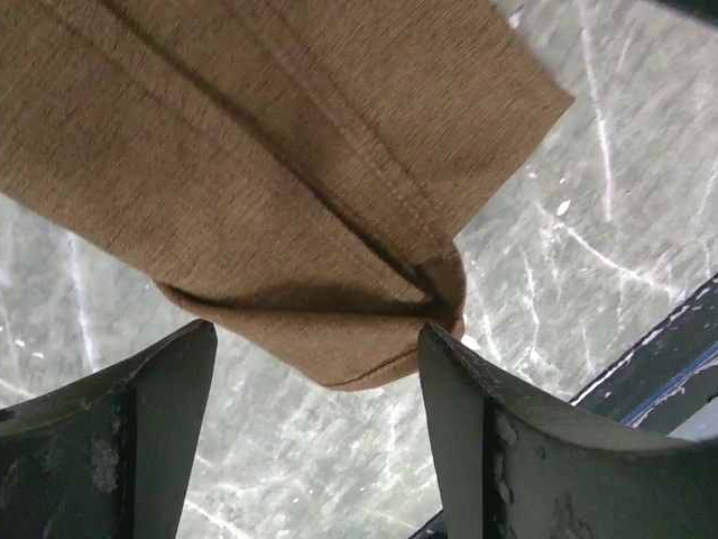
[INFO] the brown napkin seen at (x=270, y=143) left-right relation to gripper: Left.
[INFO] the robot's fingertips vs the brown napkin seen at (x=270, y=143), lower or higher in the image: Lower.
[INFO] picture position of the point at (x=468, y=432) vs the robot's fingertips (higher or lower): Lower.
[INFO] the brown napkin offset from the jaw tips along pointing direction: 6.9 cm.
